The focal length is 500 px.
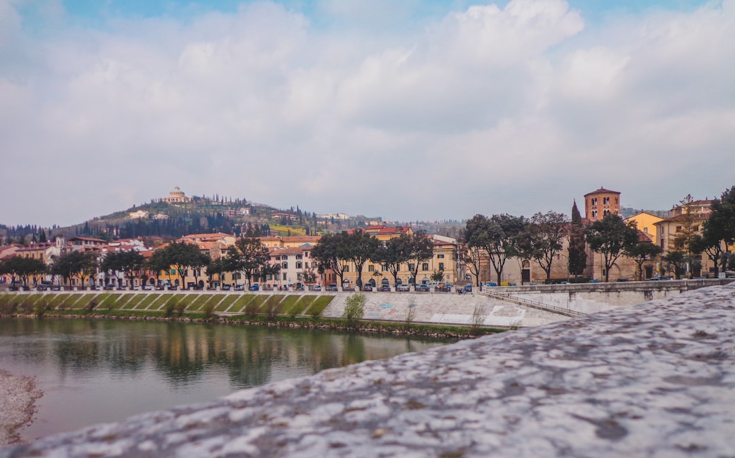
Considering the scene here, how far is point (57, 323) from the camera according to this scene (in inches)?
2736

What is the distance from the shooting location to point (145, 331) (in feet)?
200

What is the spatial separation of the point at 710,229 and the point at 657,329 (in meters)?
54.7

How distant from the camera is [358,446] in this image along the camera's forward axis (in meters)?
3.69

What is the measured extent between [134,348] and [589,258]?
63.5 m

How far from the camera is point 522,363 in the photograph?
5.61 meters

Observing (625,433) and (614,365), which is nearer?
(625,433)

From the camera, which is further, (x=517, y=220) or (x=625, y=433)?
(x=517, y=220)

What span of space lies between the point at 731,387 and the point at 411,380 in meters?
2.95

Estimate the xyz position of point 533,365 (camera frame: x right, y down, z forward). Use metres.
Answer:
(1.82, 1.50, 5.52)

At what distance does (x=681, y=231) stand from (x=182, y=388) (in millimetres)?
64845

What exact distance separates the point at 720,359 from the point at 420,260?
2902 inches

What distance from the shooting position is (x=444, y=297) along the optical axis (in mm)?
60406

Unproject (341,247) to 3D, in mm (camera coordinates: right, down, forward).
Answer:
(-3883, 2796, 76688)

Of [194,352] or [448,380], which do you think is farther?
[194,352]

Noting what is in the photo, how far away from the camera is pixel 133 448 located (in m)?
3.76

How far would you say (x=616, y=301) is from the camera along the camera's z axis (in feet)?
165

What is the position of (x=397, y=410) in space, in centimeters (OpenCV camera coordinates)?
(26, 158, 439)

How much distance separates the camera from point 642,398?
4.44m

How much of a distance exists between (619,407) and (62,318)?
87.8 metres

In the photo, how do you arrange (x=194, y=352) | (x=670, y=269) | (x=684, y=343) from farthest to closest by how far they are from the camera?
(x=670, y=269) → (x=194, y=352) → (x=684, y=343)

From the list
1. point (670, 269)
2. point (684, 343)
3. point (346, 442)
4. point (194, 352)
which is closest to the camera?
point (346, 442)

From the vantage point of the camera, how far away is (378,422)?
414 centimetres
